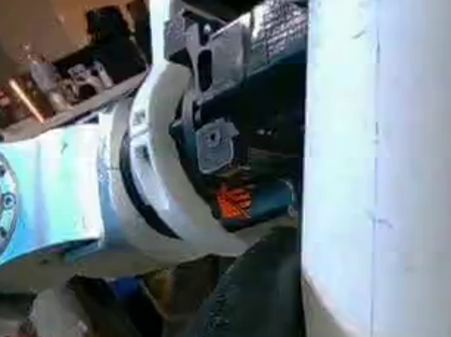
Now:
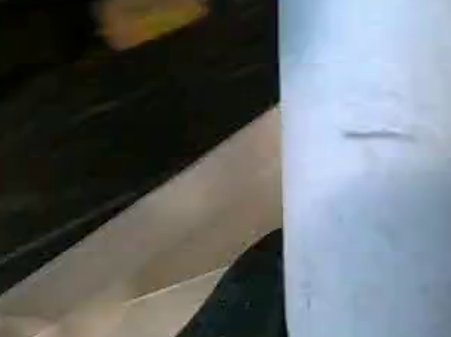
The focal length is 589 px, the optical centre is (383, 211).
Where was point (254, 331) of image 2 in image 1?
on the gripper
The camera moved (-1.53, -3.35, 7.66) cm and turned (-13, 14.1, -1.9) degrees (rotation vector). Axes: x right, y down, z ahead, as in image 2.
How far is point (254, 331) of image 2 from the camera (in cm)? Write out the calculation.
In image 1: it moves with the camera, so can't triangulate
Depth ≈ 7.2 cm
